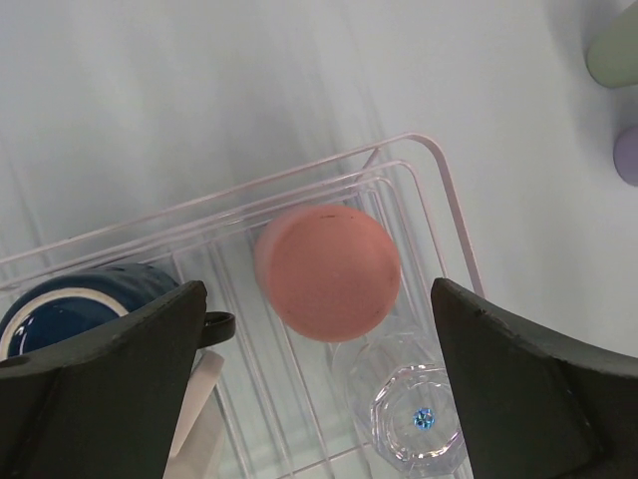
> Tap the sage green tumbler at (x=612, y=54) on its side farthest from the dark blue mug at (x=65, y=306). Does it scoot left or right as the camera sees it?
left
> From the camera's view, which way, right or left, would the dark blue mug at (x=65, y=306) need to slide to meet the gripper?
right
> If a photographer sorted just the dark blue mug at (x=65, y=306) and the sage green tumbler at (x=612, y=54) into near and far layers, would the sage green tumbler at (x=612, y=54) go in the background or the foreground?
the background
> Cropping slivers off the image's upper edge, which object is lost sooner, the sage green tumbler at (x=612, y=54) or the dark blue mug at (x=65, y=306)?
the sage green tumbler
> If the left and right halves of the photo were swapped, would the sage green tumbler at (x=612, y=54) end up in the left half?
yes
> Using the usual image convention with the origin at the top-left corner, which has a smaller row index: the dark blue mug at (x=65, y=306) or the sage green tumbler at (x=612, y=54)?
the sage green tumbler
